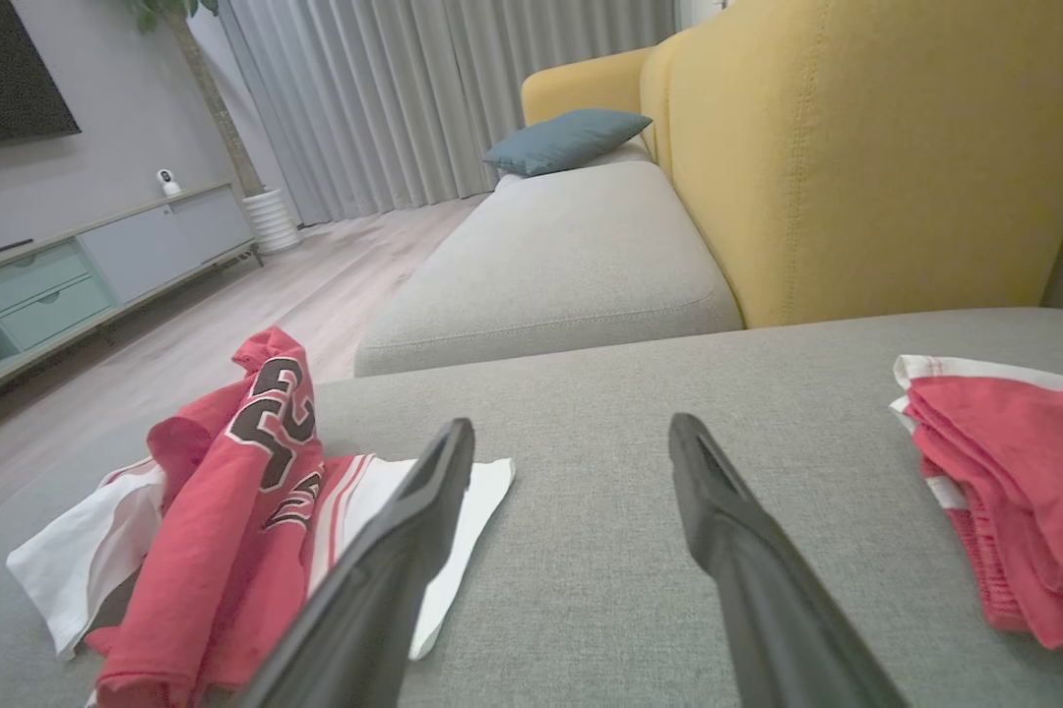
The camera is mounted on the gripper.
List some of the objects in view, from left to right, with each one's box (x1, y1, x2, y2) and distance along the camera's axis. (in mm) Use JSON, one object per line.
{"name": "red jersey", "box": [87, 327, 350, 707], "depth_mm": 238}
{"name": "green potted plant", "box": [124, 0, 300, 254], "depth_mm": 3133}
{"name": "gray curtain", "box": [221, 0, 674, 223], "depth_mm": 3396}
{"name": "white ribbed plant pot", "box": [243, 189, 301, 255], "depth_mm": 3120}
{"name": "blue pillow", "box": [485, 109, 652, 177], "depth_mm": 1580}

